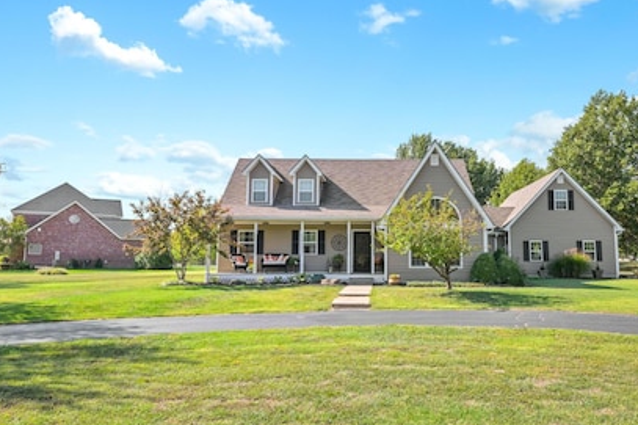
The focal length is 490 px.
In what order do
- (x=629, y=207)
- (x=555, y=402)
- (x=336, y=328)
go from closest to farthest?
(x=555, y=402) → (x=336, y=328) → (x=629, y=207)

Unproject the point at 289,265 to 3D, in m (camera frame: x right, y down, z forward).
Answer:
(-1.45, 2.81, 26.40)

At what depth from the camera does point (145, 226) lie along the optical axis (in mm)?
23613

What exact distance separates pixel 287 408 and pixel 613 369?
536cm

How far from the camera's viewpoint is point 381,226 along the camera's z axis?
21.1 meters

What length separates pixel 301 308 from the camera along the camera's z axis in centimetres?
1545

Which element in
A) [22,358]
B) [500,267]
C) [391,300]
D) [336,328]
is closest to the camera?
[22,358]

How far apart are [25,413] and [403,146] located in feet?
186

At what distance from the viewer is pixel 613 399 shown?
612 centimetres

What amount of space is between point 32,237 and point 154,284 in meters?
32.0

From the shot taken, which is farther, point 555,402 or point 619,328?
point 619,328

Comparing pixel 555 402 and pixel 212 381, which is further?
pixel 212 381

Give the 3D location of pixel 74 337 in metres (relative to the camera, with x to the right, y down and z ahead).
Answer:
(-5.12, 2.67, 11.33)

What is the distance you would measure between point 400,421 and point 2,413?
468 cm

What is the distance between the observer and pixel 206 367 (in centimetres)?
824

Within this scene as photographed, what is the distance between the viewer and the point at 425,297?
17.5 meters

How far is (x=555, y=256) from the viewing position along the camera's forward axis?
2969 cm

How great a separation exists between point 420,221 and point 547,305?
209 inches

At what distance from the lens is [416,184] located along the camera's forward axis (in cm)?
2486

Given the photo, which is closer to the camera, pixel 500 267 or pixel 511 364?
pixel 511 364

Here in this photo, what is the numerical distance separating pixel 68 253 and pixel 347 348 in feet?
154

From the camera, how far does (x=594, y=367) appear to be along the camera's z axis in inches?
300

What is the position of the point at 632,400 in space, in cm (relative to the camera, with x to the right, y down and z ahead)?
(413, 249, 603)
